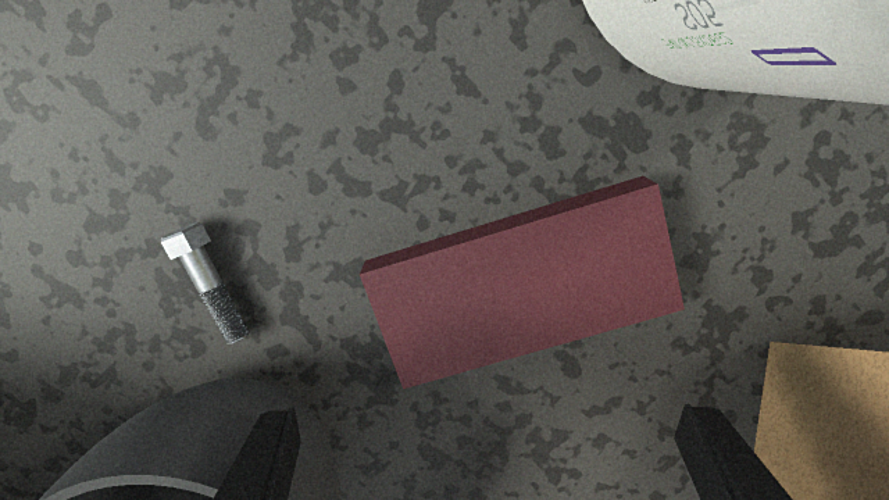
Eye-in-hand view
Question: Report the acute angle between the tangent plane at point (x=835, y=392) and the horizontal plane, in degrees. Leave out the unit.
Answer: 90

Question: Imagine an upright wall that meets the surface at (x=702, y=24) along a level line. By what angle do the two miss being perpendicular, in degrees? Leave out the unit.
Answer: 90

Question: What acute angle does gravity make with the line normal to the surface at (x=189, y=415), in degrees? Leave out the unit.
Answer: 84

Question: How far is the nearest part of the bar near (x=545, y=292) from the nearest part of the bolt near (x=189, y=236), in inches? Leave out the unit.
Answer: 1.2

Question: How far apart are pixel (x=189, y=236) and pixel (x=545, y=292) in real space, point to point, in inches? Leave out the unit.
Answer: 3.2

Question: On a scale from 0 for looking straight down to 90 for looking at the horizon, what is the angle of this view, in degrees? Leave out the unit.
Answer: 17

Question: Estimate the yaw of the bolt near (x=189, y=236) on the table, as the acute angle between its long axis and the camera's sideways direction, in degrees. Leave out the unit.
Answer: 69

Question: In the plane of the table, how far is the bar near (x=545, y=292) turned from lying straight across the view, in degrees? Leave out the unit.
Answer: 18

